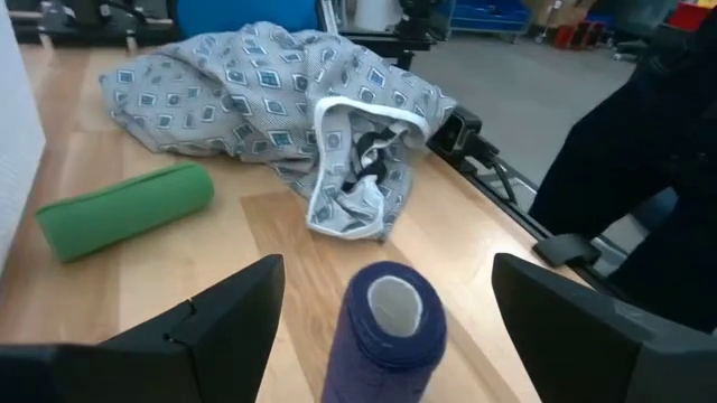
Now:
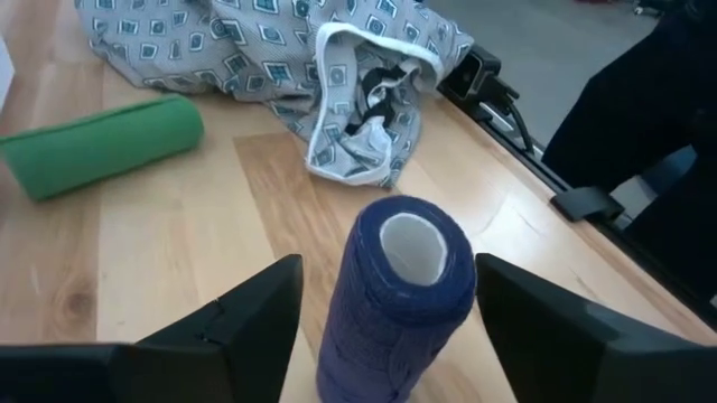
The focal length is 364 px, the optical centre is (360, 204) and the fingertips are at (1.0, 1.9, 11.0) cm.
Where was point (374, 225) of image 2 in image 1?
[363, 287]
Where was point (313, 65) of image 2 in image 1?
[312, 132]
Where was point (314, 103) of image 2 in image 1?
[313, 164]
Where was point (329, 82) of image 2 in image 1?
[327, 147]
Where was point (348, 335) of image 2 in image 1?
[345, 380]
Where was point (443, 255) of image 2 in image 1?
[418, 312]
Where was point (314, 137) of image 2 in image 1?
[313, 196]
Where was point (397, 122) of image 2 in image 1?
[388, 178]
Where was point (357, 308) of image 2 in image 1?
[351, 357]
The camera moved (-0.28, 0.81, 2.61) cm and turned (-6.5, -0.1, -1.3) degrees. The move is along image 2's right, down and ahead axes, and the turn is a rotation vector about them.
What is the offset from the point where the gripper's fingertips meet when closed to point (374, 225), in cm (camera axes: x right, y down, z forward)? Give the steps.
Same point in image 1: (363, 287)
Lens distortion: small
With the camera's turn undone = (363, 287) rotated by (6.5, 0.1, 1.3) degrees = (362, 245)
Shift in y = 245 - 225 = 20 px
Pixels from centre = 245 - 204 = 41 px
Depth = (focal length * move down - pixels from centre * move ahead) / shift = (364 * 0.81 - 41 * 2.61) / 20 = (294.84 - 107.01) / 20 = 187.83 / 20 = 9.4 cm
Right of the camera = (x - centre x) * depth / focal length = (374 - 360) * 9.4 / 364 = 0.4 cm
Down from the camera = (y - centre y) * depth / focal length = (225 - 204) * 9.4 / 364 = 0.5 cm
Offset = (right, down, depth) - fingertips = (0.4, 0.5, 9.4) - (1.0, 1.9, 11.0) = (-0.6, -1.4, -1.6) cm
Is that point where the fingertips would close? no
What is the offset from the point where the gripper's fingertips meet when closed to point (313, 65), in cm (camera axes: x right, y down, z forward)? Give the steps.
Same point in image 1: (312, 132)
Lens distortion: small
With the camera's turn undone = (312, 132) rotated by (6.5, 0.1, 1.3) degrees = (313, 87)
Shift in y = 87 - 65 = 22 px
Pixels from centre = 87 - 204 = -117 px
Depth = (focal length * move down - pixels from centre * move ahead) / shift = (364 * 0.81 - (-117) * 2.61) / 22 = (294.84 - (-305.37)) / 22 = 600.21 / 22 = 27.3 cm
Right of the camera = (x - centre x) * depth / focal length = (313 - 360) * 27.3 / 364 = -3.5 cm
Down from the camera = (y - centre y) * depth / focal length = (65 - 204) * 27.3 / 364 = -10.4 cm
Offset = (right, down, depth) - fingertips = (-3.5, -10.4, 27.3) - (1.0, 1.9, 11.0) = (-4.5, -12.3, 16.3) cm
Is that point where the fingertips would close? no
